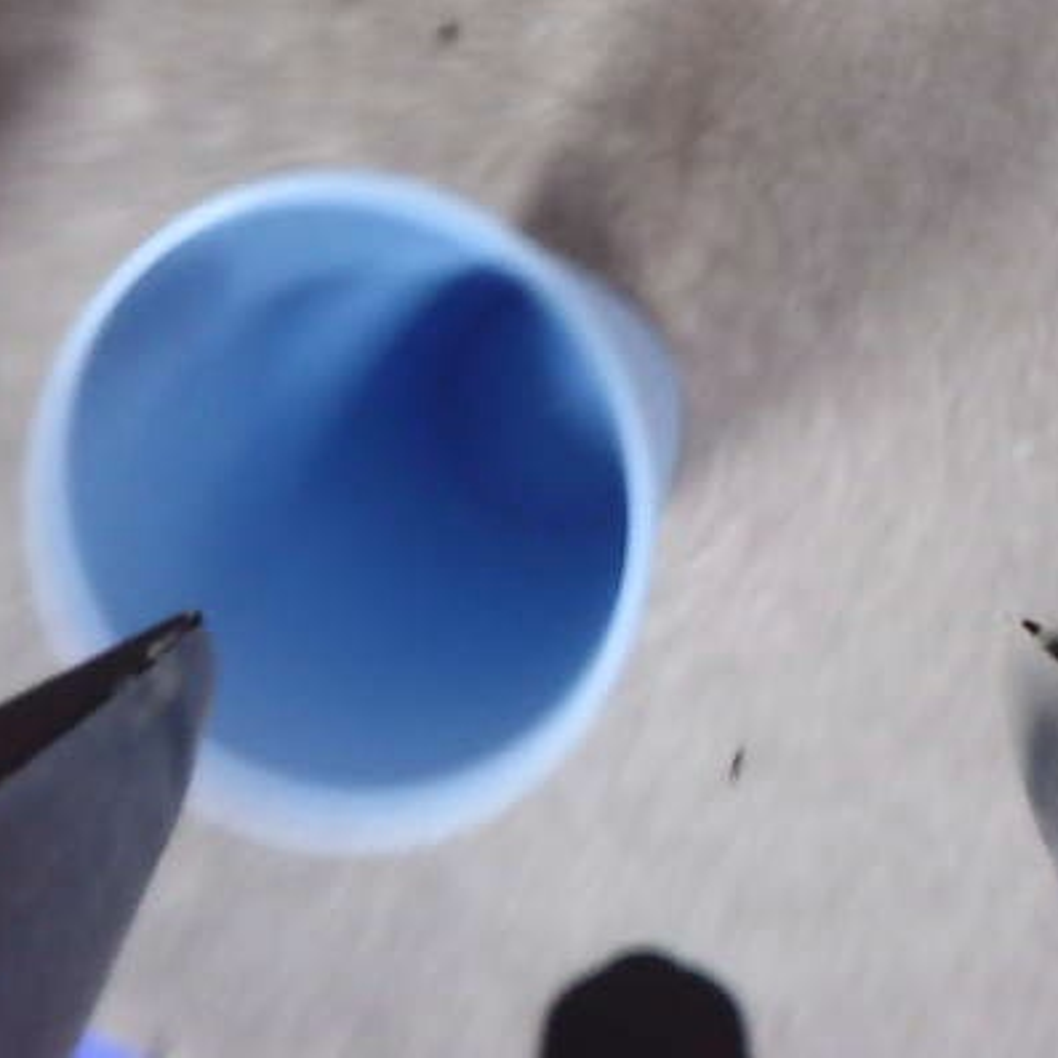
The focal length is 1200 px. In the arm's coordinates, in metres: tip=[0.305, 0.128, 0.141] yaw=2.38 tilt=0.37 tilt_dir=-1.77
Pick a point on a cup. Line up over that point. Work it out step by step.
Cup: at (350, 425)
Where the gripper would land: (755, 519)
Gap right in the picture: about -0.072 m
Gap up in the picture: about 0.021 m
Picture right, in the arm's axes = (cos(yaw), sin(yaw)) = (cos(2.38), sin(2.38)) = (-0.724, 0.690)
Picture up, in the arm's axes = (-sin(yaw), cos(yaw)) = (-0.690, -0.724)
Move = gap right * picture right + gap up * picture up = -0.072 * (-0.724, 0.690) + 0.021 * (-0.690, -0.724) = (0.038, -0.065) m
Target = tip + move = (0.305, 0.128) + (0.038, -0.065) = (0.343, 0.063) m
Length of the move = sqrt(0.038^2 + (-0.065)^2) = 0.075 m
Already lined up (within 0.02 m)? 0.075 >= 0.02, so no
